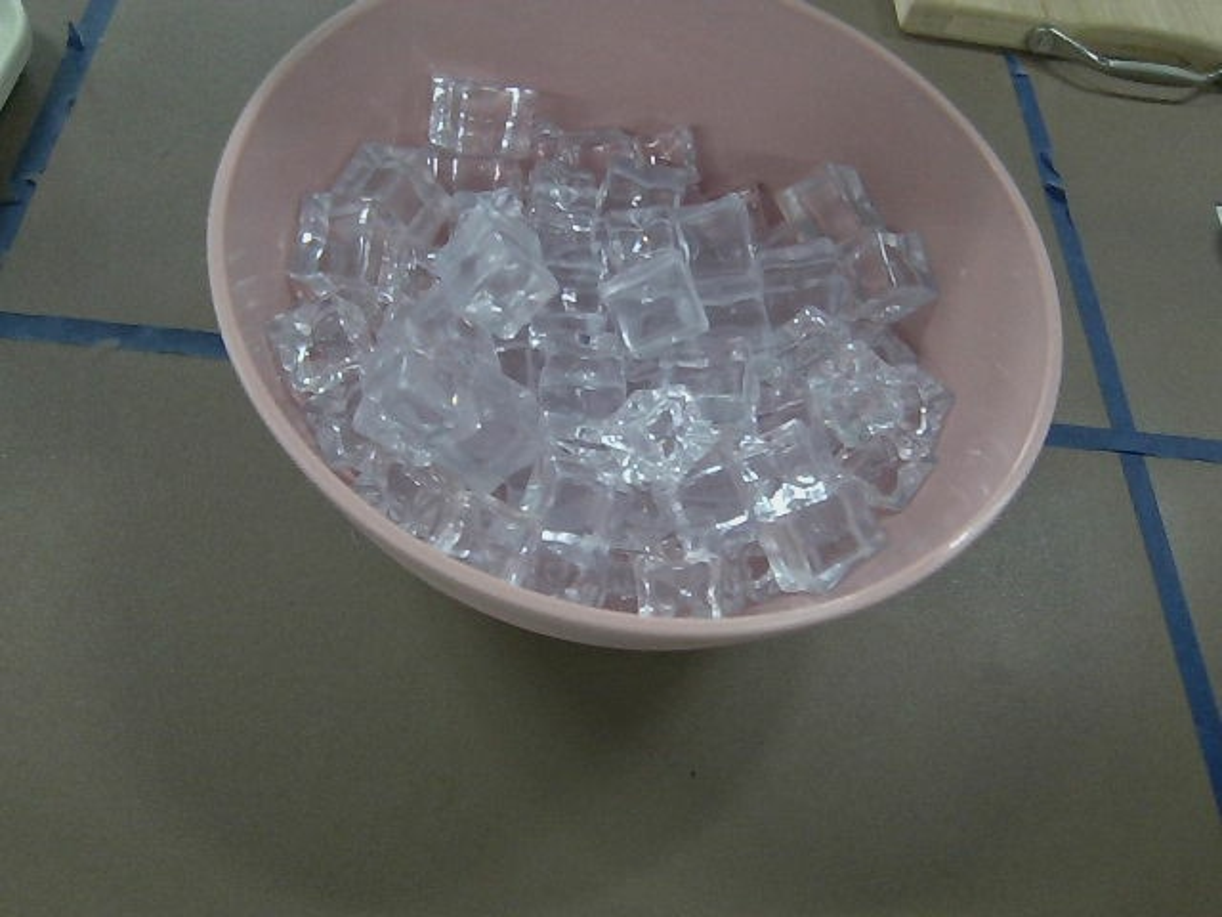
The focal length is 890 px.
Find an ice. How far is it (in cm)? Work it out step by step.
Position in the image: (652, 297)
Edges: (635, 264), (674, 342)
Apparent size = √((674 − 635)² + (342 − 264)²) = 87 px
Physical size ≈ 2.4 cm
Distance = focal length × physical size / apparent size = 890 × 2.4 / 87 = 24.6 cm
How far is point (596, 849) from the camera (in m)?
0.238
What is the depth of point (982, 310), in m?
0.244
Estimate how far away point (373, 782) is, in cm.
23.7
